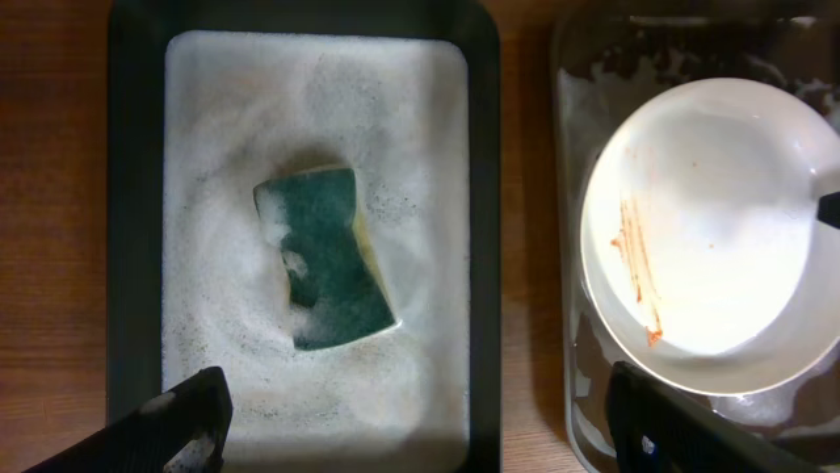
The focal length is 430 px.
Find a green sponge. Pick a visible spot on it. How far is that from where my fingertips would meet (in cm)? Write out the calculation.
Where the fingertips would meet: pixel (416, 389), depth ≈ 9.5 cm
Green sponge: pixel (310, 216), depth ≈ 21.2 cm
Ahead = object depth - fingertip depth = 21.2 - 9.5 = 11.7 cm
Right of the fingertips ≈ -5.4 cm
Down from the fingertips ≈ -4.5 cm
Distance = sqrt(ahead^2 + right^2 + down^2) = sqrt(11.7^2 + (-5.4)^2 + (-4.5)^2) = 13.6 cm
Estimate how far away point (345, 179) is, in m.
0.215
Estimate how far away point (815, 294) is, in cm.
27.7
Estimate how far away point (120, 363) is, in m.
0.207
